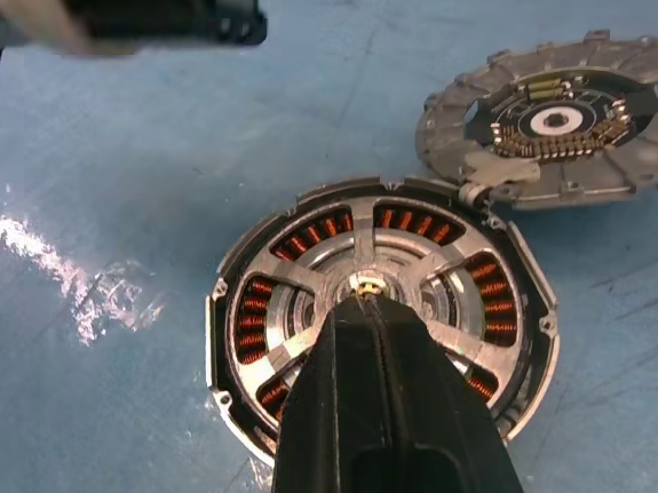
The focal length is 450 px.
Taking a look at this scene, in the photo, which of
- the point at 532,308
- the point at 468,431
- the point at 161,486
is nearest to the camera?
the point at 468,431

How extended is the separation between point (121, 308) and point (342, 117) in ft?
0.430

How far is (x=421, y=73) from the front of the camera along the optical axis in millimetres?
225

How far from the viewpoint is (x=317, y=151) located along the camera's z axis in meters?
0.208

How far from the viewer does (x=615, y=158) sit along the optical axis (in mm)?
135

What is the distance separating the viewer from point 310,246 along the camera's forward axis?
133mm

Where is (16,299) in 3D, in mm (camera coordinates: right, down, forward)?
(-139, 23, 194)

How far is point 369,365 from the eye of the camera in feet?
0.232

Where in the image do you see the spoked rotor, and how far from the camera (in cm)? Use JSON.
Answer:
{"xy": [364, 239], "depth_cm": 12.6}

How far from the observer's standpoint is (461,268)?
0.121 m

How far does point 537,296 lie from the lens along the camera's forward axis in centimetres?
11.5

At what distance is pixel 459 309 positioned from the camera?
0.117 meters

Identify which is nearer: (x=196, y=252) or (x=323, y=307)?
(x=323, y=307)

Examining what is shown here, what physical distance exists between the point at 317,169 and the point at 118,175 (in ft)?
0.341

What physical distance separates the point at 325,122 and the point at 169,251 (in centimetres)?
9.4

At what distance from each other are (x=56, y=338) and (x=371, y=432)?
0.166 m

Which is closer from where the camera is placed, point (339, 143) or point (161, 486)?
point (161, 486)

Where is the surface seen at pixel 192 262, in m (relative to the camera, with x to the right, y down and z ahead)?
(-0.057, 0.007, 0.186)
